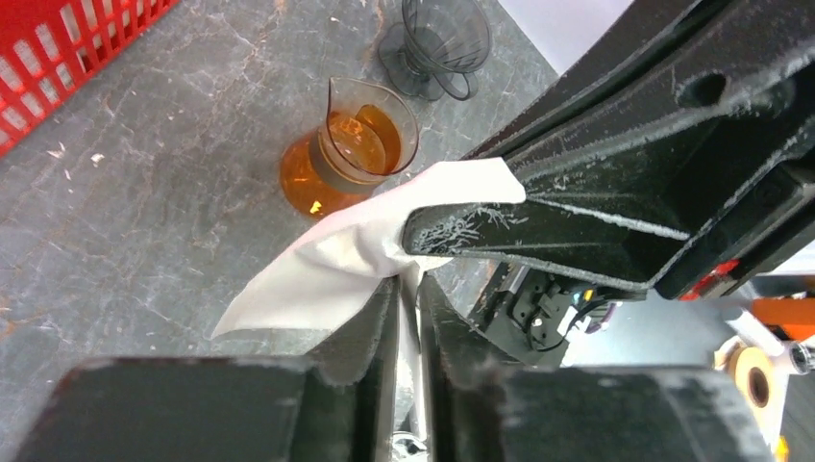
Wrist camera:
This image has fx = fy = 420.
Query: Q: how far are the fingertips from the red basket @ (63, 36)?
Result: 277 millimetres
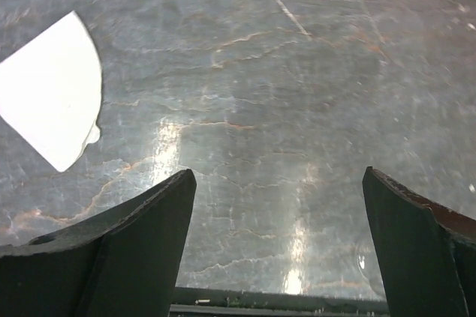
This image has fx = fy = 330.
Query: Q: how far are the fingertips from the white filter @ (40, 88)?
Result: 296 millimetres
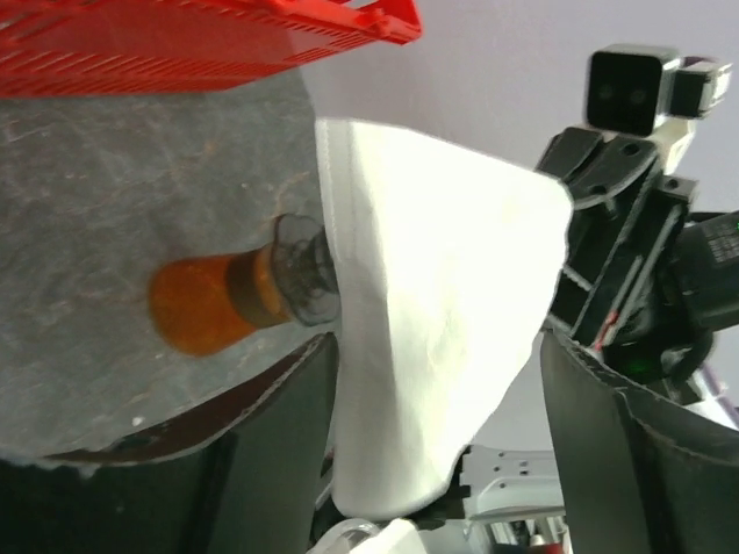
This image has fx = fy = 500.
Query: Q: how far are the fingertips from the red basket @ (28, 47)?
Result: 276 millimetres
